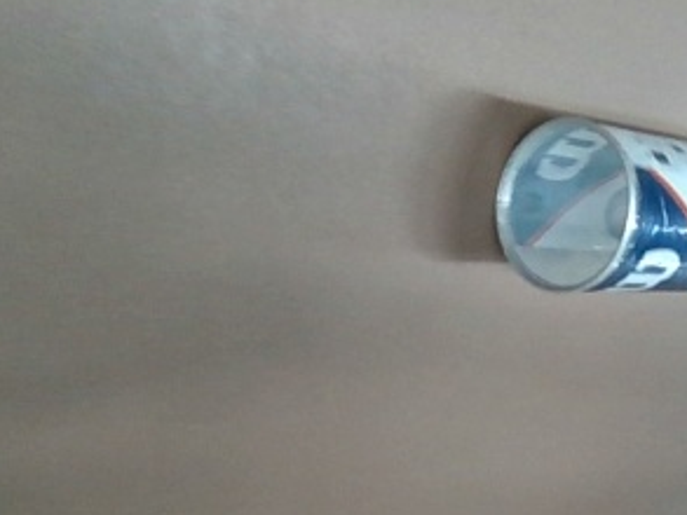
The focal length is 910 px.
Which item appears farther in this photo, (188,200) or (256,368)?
(256,368)

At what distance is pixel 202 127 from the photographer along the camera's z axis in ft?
1.106

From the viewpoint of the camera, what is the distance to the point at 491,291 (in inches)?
17.40

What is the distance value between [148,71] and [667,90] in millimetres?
277

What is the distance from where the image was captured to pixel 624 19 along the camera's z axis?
439mm

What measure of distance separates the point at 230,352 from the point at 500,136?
0.510 ft

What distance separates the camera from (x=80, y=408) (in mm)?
340

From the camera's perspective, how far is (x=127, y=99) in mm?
320

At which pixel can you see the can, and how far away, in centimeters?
[669,211], 38.7 centimeters

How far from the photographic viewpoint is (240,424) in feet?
1.251

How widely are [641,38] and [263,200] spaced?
0.709 feet

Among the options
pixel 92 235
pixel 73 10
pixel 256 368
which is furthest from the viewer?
pixel 256 368

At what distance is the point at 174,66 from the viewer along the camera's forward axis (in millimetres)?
325

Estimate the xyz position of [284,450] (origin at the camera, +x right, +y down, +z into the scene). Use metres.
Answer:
(-0.026, 0.085, 0.398)

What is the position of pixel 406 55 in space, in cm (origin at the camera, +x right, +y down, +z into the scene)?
(2.6, -8.0, 37.6)

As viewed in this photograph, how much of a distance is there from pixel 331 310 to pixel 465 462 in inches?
5.27

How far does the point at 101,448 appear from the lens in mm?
349

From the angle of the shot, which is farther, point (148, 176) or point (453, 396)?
point (453, 396)
